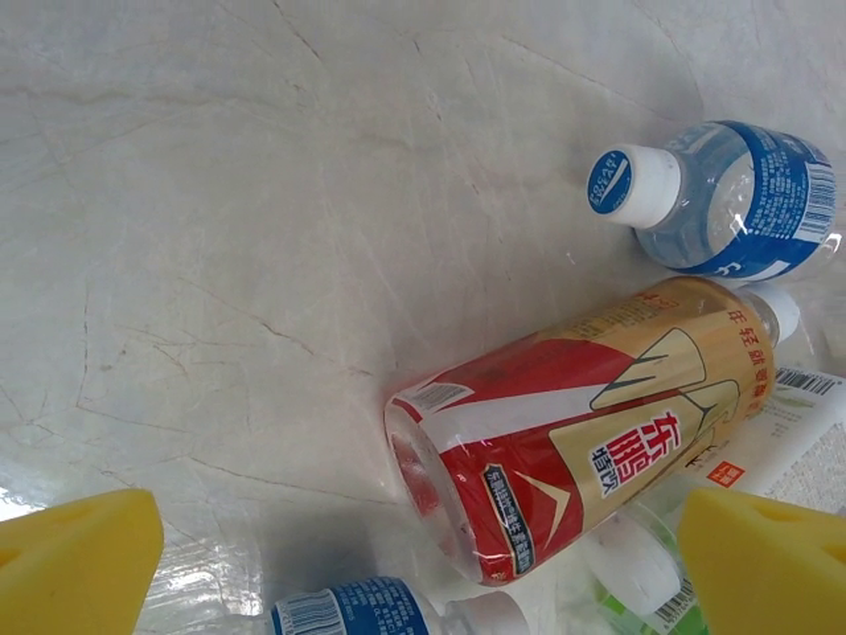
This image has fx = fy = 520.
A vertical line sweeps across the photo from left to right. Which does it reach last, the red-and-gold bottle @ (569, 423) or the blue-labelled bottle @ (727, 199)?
the blue-labelled bottle
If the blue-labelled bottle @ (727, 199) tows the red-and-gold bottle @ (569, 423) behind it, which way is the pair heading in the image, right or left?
right
